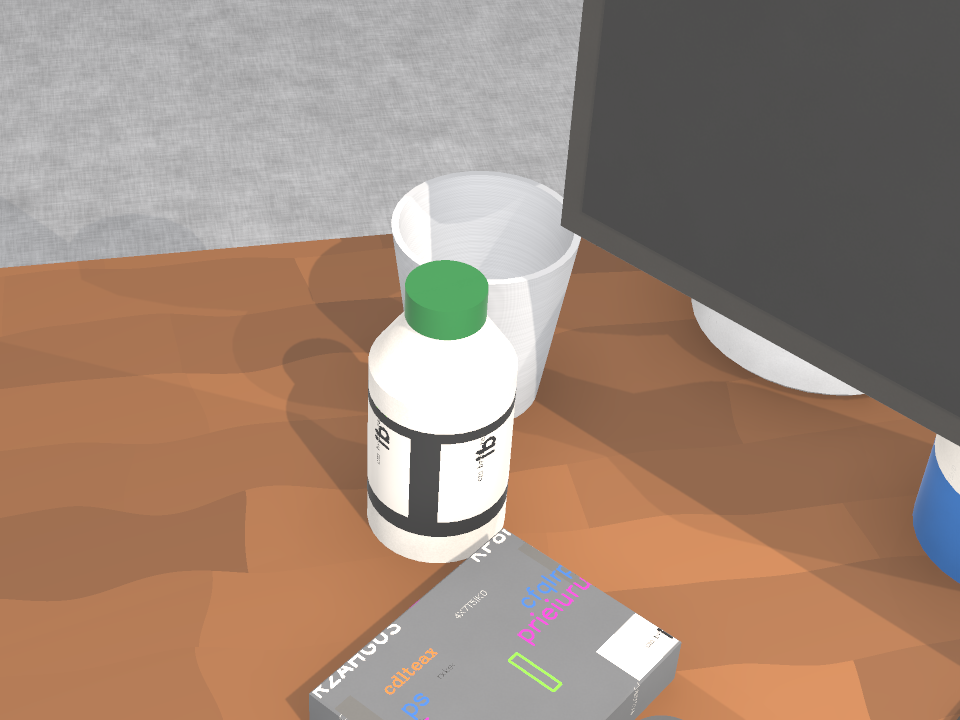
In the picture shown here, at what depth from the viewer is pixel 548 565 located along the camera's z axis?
624 mm

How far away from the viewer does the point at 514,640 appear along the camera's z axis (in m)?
0.596

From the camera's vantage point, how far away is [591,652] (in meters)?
0.594

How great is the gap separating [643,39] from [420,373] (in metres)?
0.146

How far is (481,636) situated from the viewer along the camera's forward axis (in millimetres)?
597

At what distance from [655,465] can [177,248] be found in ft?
4.576

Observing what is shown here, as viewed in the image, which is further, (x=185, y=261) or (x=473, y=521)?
(x=185, y=261)

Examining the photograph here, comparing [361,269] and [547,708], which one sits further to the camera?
[361,269]

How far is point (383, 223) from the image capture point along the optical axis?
207.1cm

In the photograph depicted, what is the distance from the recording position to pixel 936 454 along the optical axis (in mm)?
654

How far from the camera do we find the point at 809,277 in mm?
532

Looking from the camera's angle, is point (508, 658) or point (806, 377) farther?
point (806, 377)

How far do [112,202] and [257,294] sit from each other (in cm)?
136.1

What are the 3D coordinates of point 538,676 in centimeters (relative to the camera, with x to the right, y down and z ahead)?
(2.1, 11.1, 58.5)

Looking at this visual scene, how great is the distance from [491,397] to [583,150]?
3.79 inches

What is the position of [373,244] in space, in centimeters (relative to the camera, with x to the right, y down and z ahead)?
(-5.1, -5.6, 80.6)

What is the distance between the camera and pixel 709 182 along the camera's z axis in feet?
1.778
